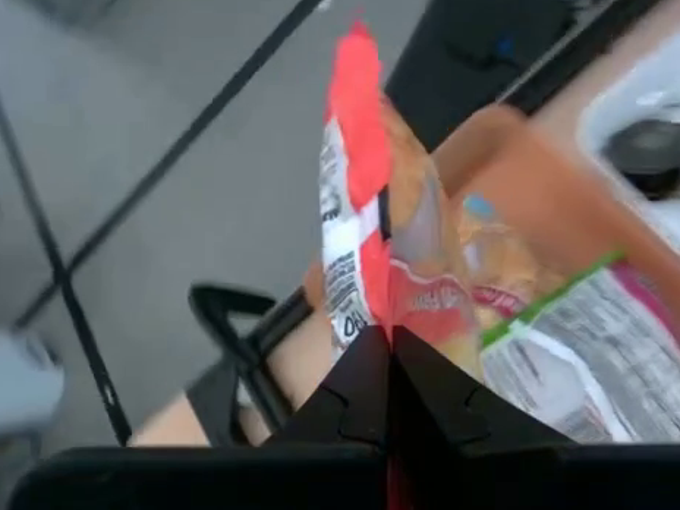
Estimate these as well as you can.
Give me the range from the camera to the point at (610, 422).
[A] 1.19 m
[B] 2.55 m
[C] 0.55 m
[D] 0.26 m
D
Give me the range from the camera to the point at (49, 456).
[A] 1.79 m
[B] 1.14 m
A
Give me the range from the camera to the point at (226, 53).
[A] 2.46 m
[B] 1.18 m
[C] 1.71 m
C
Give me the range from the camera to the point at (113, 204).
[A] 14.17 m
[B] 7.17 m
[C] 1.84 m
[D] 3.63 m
C
